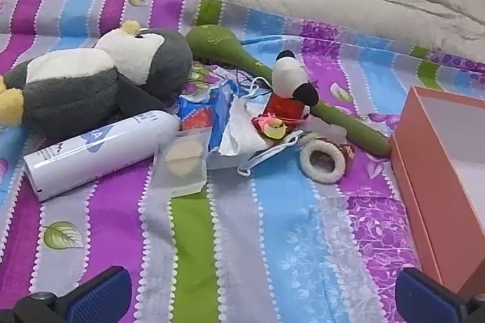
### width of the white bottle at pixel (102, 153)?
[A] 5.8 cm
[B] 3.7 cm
[A]

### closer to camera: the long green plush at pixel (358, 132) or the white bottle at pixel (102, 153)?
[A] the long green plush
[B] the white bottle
[B]

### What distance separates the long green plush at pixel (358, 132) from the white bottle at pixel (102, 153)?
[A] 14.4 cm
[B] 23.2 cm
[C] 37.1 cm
[C]

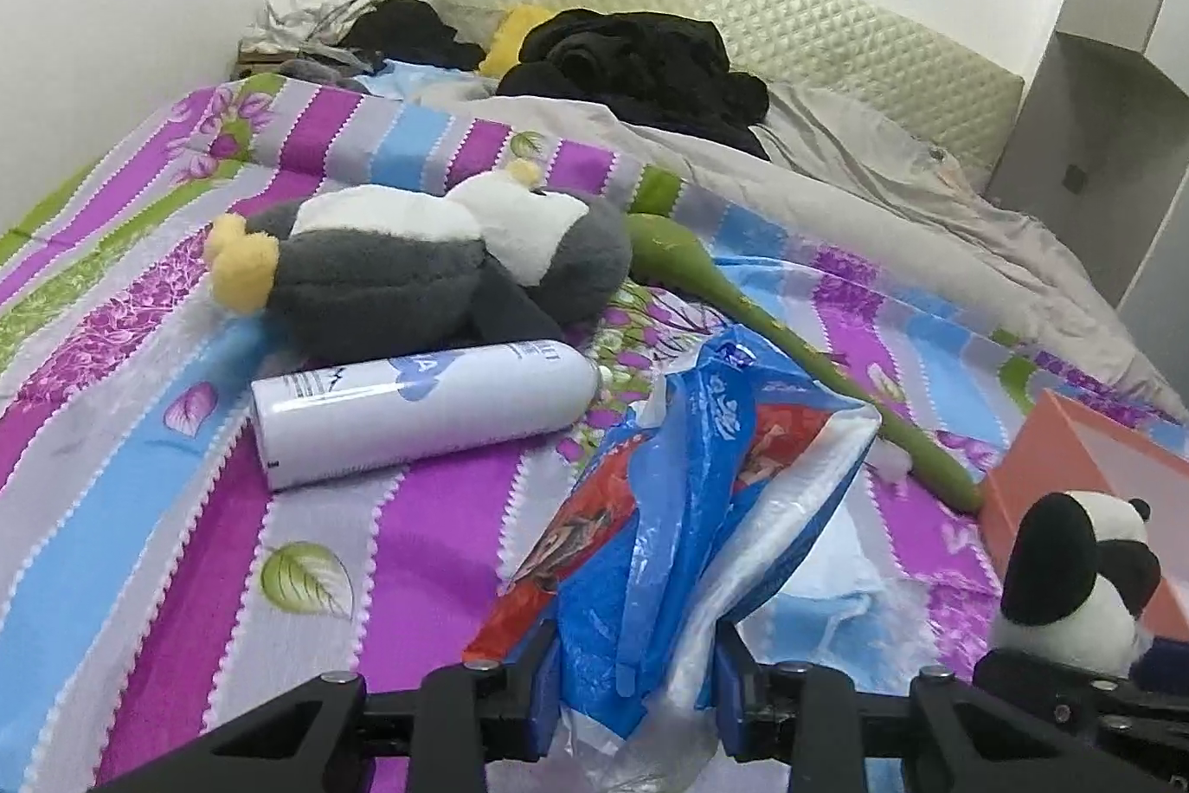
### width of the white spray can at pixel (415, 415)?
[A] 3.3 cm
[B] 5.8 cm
[B]

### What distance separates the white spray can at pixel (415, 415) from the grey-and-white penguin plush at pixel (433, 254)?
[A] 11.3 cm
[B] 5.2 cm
[A]

